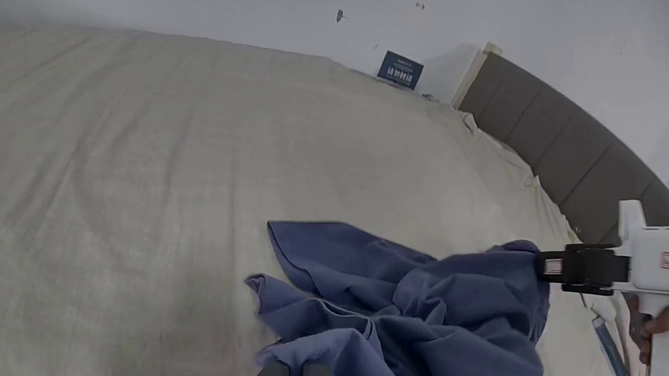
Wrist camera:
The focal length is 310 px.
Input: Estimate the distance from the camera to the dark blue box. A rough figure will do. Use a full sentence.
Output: The camera sees the dark blue box at a depth of 108 cm.
